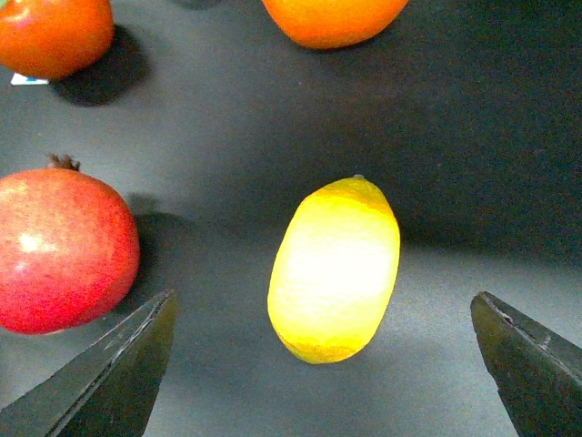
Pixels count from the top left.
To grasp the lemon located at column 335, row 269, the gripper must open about 1.9 in.
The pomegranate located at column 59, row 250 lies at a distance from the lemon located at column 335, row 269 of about 4.4 in.
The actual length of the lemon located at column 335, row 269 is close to 3.2 in.
